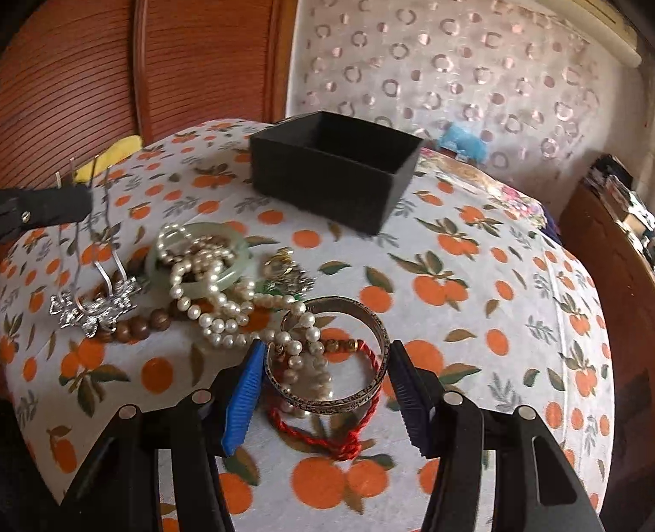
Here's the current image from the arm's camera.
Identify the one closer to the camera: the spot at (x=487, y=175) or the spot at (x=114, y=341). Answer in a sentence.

Of the spot at (x=487, y=175) and the spot at (x=114, y=341), the camera is closer to the spot at (x=114, y=341).

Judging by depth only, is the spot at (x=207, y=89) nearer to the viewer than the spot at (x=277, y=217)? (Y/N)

N

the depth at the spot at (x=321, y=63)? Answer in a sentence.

The depth of the spot at (x=321, y=63) is 170.4 cm.

